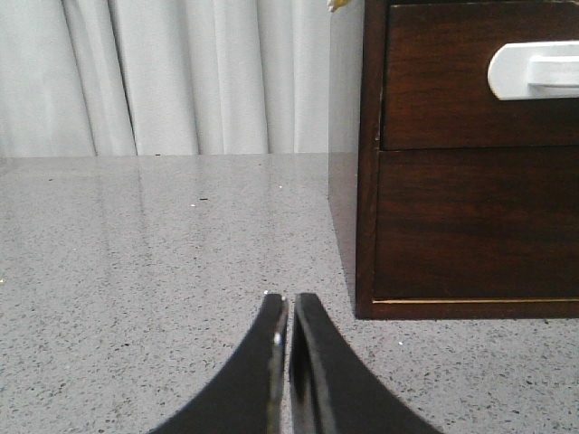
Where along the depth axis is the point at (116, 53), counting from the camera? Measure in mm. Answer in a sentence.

It's 769mm away.

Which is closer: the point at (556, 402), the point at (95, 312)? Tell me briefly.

the point at (556, 402)

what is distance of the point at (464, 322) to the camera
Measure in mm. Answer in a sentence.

Its depth is about 300mm.

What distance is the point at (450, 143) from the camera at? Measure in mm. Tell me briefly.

Approximately 262mm.

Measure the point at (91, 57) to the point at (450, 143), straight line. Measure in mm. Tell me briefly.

Roughly 700mm.

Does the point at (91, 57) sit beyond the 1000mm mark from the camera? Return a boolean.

False

